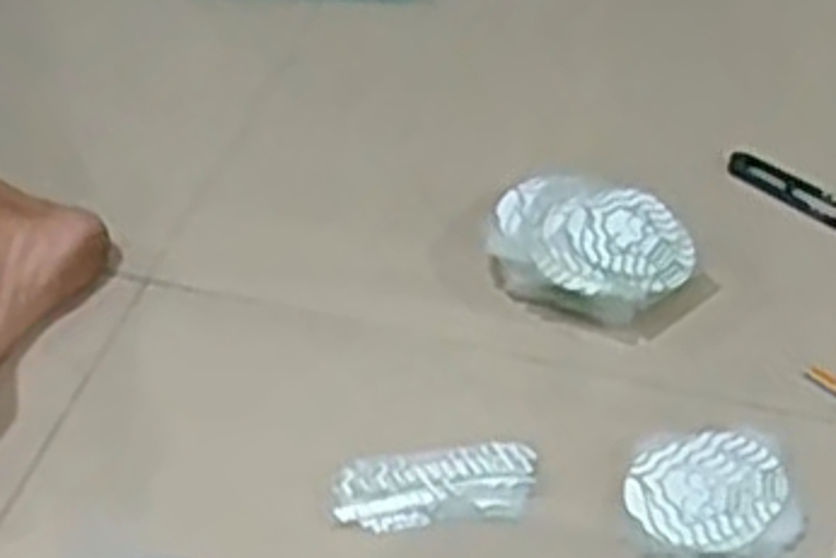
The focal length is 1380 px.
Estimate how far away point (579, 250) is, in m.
0.828
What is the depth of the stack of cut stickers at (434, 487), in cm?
75.5
